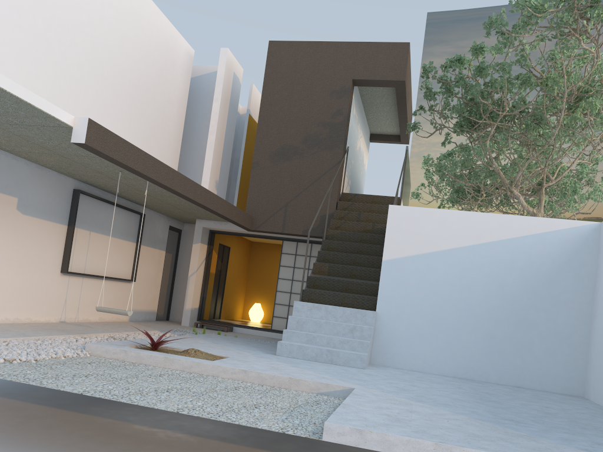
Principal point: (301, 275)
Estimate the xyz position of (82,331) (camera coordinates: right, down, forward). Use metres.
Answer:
(-3.02, 0.77, 7.15)

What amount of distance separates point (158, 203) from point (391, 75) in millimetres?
4890

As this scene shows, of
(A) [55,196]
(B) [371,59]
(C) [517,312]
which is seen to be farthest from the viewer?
(B) [371,59]

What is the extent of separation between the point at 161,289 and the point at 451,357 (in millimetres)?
6458

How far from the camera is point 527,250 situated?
6.86 meters

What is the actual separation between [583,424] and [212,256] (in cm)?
821

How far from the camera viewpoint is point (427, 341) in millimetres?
7052

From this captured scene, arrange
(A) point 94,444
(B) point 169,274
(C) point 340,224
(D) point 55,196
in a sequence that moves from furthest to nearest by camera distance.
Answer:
1. (B) point 169,274
2. (C) point 340,224
3. (D) point 55,196
4. (A) point 94,444

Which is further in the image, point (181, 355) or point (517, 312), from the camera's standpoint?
point (517, 312)

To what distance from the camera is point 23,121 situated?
5085 millimetres

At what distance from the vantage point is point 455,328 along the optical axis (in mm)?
6985

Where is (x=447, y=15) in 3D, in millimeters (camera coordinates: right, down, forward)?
(6133, -10907, 21788)

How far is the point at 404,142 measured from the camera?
12972mm

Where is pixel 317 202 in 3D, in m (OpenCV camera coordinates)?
(0.29, -1.36, 9.75)

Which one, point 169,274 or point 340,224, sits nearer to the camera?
point 340,224

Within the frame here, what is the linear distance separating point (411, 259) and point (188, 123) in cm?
687

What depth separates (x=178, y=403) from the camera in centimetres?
376

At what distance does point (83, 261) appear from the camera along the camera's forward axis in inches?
326

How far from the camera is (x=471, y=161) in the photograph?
10.1 m

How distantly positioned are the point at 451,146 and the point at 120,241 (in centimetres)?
1591

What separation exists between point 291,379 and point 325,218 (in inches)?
204

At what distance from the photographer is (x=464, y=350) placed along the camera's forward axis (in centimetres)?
694
